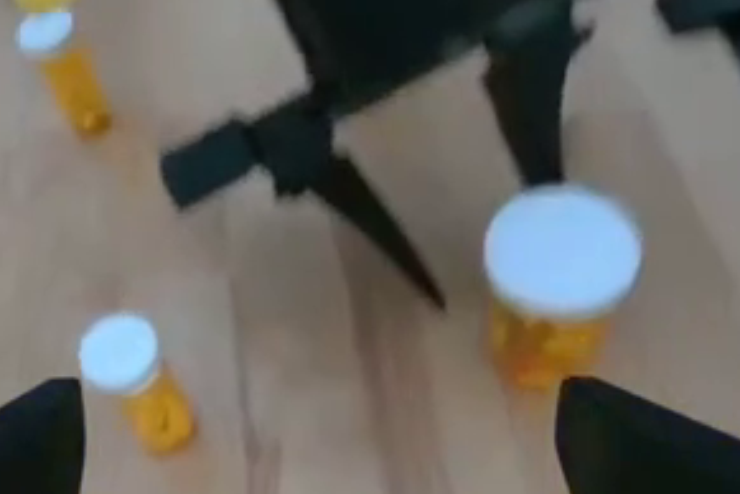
Input: Can you tell whether the white cap at (563, 238) is broader than 2.2 cm? Return a boolean.
Output: True
Input: Give me the range from the camera to the white cap at (563, 238). Answer in cm. Digits only.
Output: 25
